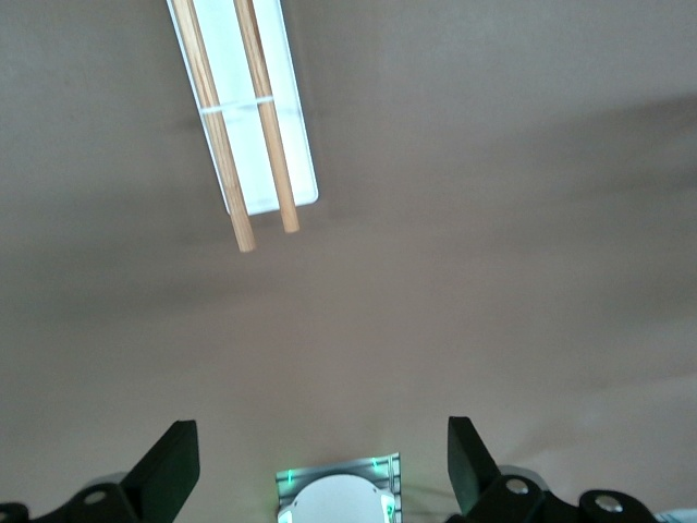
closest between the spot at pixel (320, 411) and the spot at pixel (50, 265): The spot at pixel (50, 265)
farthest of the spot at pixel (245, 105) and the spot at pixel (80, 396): The spot at pixel (80, 396)
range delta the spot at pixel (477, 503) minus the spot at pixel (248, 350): -18.1 in
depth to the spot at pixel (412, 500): 27.7 in
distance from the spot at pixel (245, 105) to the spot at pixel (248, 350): 12.0 in
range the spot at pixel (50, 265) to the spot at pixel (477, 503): 21.3 in
